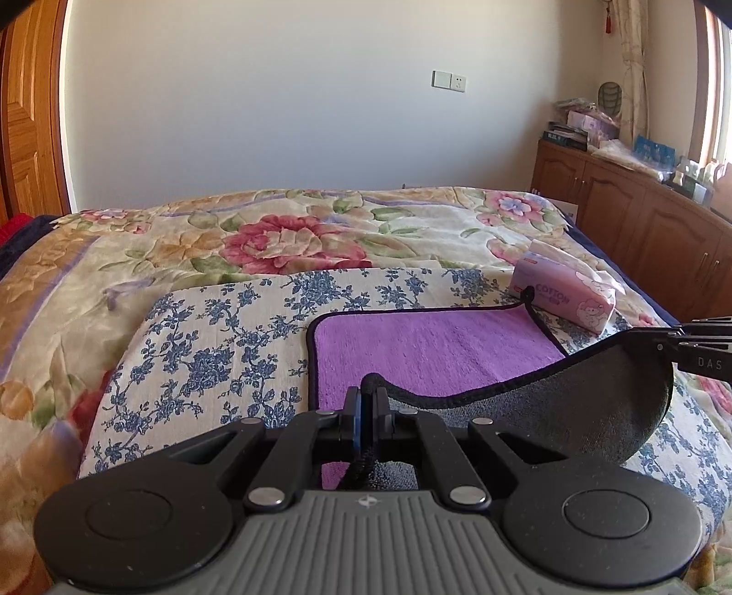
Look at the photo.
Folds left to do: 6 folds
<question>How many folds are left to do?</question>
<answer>There are 6 folds left to do.</answer>
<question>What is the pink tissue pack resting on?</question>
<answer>The pink tissue pack is resting on the cloth spread over the bed.</answer>
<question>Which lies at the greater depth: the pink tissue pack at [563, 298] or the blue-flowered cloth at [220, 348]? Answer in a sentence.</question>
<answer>Of the two, the pink tissue pack at [563, 298] and the blue-flowered cloth at [220, 348], the farther is the pink tissue pack.</answer>
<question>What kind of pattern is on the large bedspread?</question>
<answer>Floral</answer>
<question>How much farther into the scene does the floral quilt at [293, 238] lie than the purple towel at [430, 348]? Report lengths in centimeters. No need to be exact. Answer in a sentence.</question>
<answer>The difference in camera distance, the floral quilt at [293, 238] minus the purple towel at [430, 348], is 27 cm.</answer>
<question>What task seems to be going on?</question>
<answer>A cloth with a dark edge seems to be getting folded or unfolded.</answer>
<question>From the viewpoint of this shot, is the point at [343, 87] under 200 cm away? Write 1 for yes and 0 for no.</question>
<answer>1</answer>
